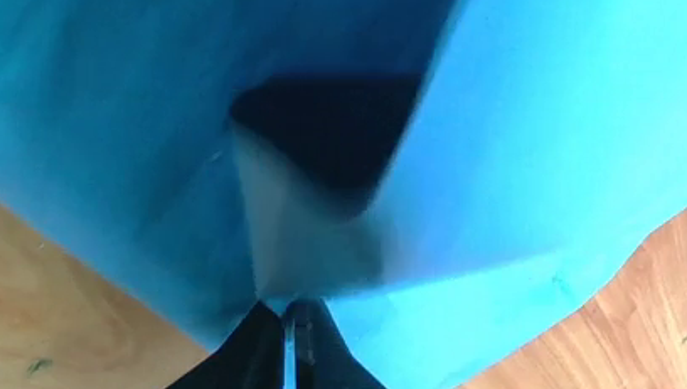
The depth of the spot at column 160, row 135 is 12.1 centimetres.
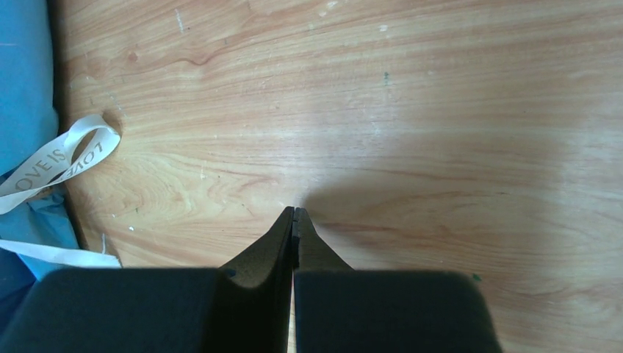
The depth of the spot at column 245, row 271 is 7.5 centimetres.
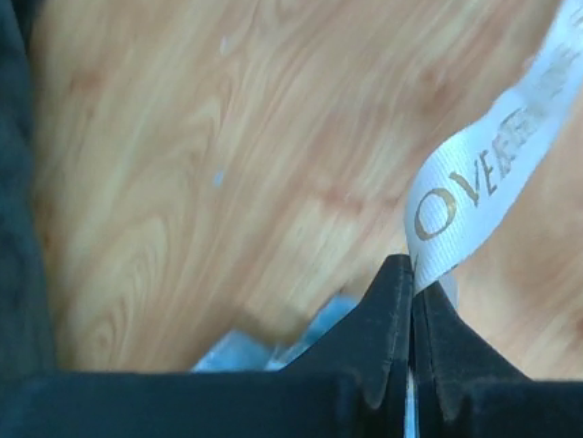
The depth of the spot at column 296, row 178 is 37.4 centimetres.
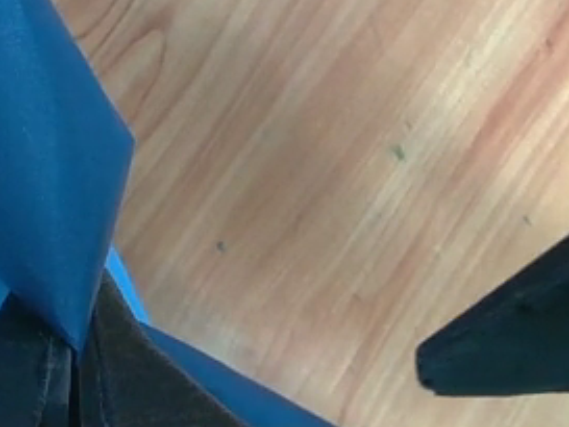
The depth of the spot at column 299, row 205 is 26.8 centimetres.
